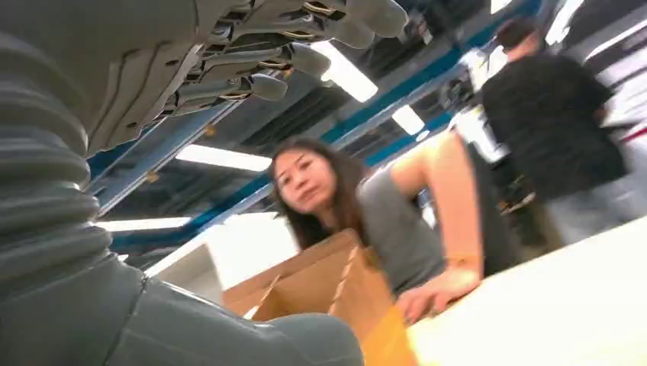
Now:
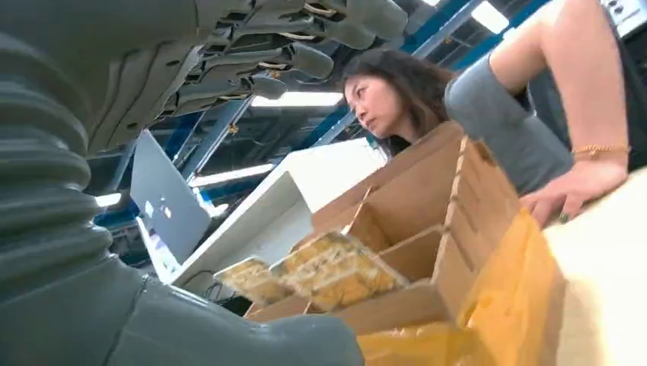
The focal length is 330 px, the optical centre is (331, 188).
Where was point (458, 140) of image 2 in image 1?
[350, 249]
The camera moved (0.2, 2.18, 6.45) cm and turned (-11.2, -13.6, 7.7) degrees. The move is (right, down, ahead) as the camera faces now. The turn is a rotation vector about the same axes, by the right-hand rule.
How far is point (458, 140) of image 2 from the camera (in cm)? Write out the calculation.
In image 1: (350, 249)
Lens distortion: small
Corrected for the turn = (350, 249) rotated by (11.2, 13.6, -7.7) degrees = (434, 176)
Parallax in y = 176 - 140 = 36 px
Pixels from centre = 176 - 188 = -12 px
Depth = (focal length * move down - pixels from centre * move ahead) / parallax = (330 * 2.18 - (-12) * 6.45) / 36 = (719.4 - (-77.4)) / 36 = 796.8 / 36 = 22.1 cm
